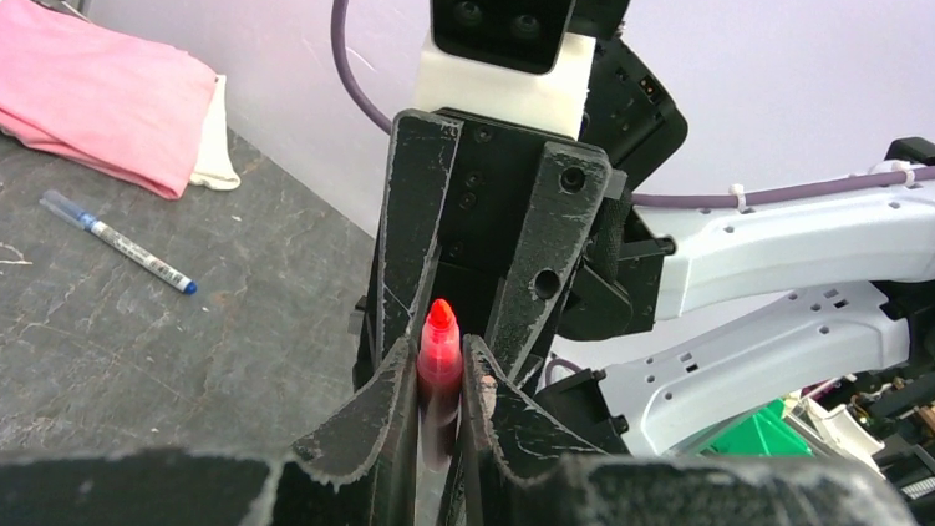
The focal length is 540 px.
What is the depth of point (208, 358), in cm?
41.4
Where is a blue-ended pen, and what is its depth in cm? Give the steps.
Location: (64, 208)
Edges: (44, 195), (195, 291)
Apparent span = √((195 − 44)² + (291 − 195)²) = 179 px
Physical span ≈ 13.5 cm
Depth = focal length × physical span / apparent span = 540 × 13.5 / 179 = 40.7 cm
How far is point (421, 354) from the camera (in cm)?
11.5
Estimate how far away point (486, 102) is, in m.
0.180
